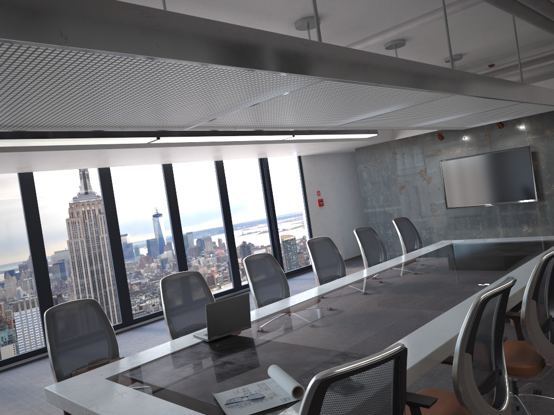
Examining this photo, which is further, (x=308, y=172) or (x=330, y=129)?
(x=308, y=172)

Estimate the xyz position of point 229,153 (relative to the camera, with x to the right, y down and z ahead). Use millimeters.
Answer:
(-773, -888, 7834)

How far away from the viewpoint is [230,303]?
3.51 meters

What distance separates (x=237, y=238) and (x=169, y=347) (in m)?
5.86

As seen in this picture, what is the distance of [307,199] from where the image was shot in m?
10.7

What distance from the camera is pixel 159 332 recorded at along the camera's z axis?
7.04 meters

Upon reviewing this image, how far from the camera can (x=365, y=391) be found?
1.69 metres

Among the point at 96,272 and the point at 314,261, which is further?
the point at 96,272

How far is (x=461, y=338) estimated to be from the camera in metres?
2.17

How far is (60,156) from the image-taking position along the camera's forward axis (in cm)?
556

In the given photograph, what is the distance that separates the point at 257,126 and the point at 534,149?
616 cm

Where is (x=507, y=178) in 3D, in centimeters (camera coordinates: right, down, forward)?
(403, -51, 839)

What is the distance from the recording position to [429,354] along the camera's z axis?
2.58 metres

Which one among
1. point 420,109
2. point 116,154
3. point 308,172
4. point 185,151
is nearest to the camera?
point 420,109

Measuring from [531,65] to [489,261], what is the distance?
389cm

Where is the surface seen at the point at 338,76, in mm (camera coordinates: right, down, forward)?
(338, -717, 2621)

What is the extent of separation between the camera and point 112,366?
3201 mm

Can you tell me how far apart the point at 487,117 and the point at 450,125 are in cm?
48

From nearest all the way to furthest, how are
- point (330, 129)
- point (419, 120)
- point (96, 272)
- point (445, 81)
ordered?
point (445, 81) < point (330, 129) < point (419, 120) < point (96, 272)

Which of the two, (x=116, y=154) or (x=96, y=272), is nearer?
(x=116, y=154)

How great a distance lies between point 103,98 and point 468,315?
201cm

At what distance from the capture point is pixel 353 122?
460 cm

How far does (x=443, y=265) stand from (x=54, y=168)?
16.9 ft
